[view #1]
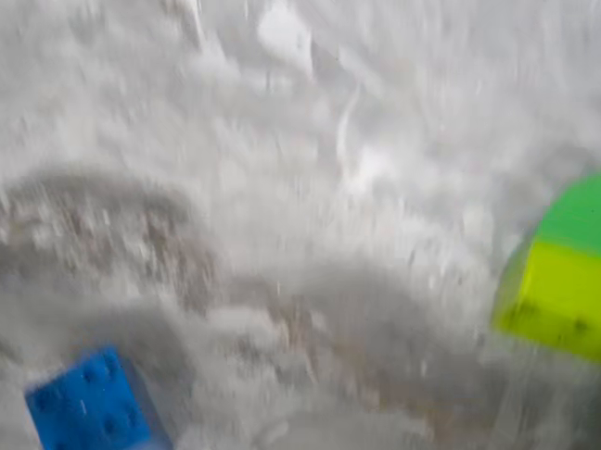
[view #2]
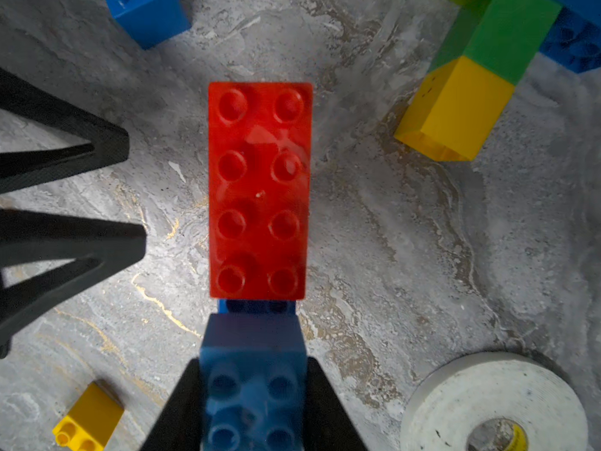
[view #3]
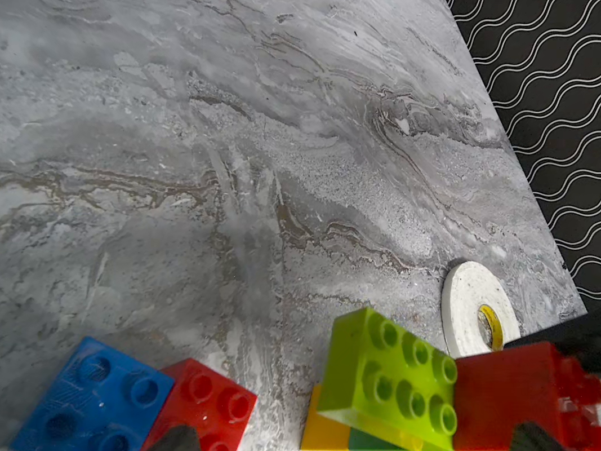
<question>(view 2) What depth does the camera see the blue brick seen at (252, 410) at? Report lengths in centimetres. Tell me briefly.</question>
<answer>Its depth is about 8.4 cm.</answer>
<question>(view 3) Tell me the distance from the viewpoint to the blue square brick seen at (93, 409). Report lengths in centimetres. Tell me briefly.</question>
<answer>The camera is 12.5 cm from the blue square brick seen at (93, 409).</answer>
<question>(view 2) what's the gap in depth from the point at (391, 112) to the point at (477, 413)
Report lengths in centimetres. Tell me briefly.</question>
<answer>About 3.5 cm.</answer>
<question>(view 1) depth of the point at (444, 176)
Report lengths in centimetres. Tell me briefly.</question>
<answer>I'd say 25.4 cm.</answer>
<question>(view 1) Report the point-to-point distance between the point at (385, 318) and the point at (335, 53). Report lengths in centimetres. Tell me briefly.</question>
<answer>~10.8 cm</answer>
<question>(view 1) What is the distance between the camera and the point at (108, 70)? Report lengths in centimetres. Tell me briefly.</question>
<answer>Close to 27.3 cm.</answer>
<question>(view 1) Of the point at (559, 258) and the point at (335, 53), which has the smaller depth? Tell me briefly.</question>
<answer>The point at (559, 258) is nearer the lens.</answer>
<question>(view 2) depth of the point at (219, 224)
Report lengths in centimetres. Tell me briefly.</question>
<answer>Roughly 8.7 cm.</answer>
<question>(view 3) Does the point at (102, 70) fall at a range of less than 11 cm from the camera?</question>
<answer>No.</answer>
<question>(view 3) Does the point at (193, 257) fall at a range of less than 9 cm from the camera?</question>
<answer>No.</answer>
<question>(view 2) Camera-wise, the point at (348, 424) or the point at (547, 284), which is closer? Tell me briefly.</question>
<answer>The closer one is the point at (348, 424).</answer>
